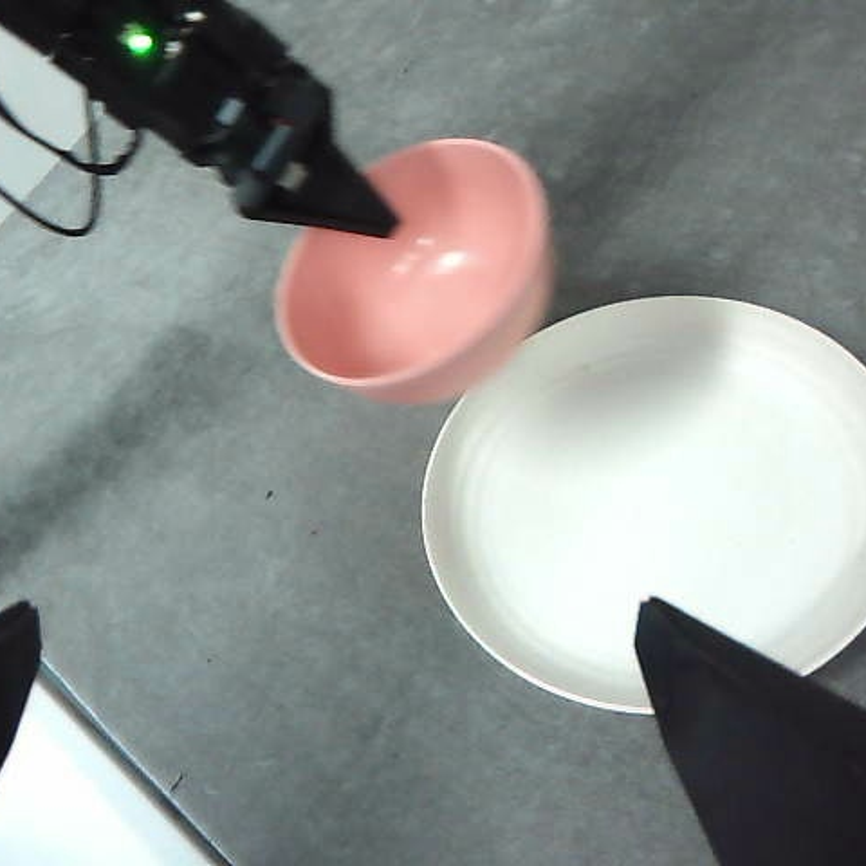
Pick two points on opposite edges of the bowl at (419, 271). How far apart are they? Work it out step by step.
True span ≈ 12.5 cm
Edge pixels: (322, 377), (532, 172)
Span in the image = √((532 − 322)² + (377 − 172)²) = 293 px
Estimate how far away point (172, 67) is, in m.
0.328
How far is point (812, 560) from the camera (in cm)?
32.7
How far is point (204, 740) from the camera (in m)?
0.408
